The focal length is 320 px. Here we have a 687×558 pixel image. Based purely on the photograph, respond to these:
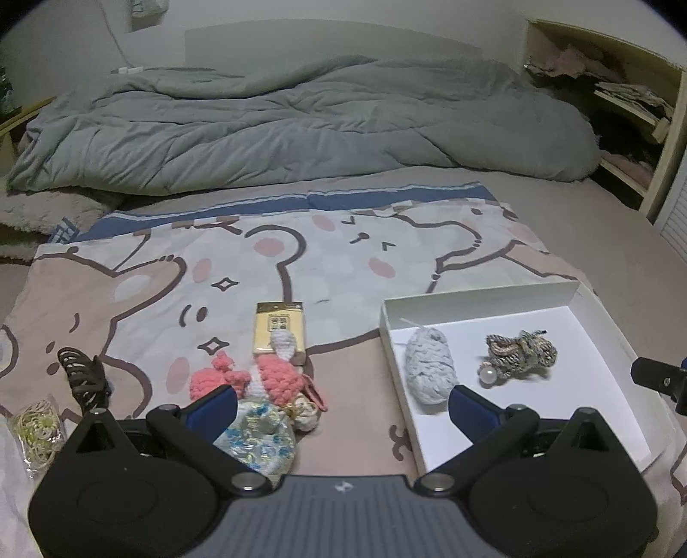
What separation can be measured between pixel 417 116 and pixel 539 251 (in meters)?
0.471

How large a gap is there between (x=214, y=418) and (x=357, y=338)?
26.2 cm

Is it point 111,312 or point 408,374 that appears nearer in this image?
point 408,374

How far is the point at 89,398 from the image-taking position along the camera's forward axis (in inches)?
10.00

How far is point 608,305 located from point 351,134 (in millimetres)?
657

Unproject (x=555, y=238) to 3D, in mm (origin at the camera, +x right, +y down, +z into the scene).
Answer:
(456, -162, 568)

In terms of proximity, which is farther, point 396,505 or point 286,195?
point 286,195

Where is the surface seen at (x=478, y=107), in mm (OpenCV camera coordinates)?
(436, -666, 810)

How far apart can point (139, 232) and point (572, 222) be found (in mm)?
938

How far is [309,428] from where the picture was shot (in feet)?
0.913

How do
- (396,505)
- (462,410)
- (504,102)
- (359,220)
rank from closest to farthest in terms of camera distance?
1. (396,505)
2. (462,410)
3. (359,220)
4. (504,102)

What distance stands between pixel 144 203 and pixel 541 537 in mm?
792

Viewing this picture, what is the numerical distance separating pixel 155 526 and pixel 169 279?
43.4 centimetres

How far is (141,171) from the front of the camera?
1.718ft

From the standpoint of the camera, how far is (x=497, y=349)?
30.9 centimetres

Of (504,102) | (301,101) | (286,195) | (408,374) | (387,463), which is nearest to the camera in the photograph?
(387,463)

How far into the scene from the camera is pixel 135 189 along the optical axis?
0.546 meters

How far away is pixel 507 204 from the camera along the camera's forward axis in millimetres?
587

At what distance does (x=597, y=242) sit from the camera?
1.894 feet

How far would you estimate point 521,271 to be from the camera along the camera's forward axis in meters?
0.455

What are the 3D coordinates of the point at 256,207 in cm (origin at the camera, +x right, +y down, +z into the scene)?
(-15.8, -19.3, 54.3)

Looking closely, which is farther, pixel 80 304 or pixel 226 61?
pixel 226 61

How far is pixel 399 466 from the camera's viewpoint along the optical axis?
0.858 feet
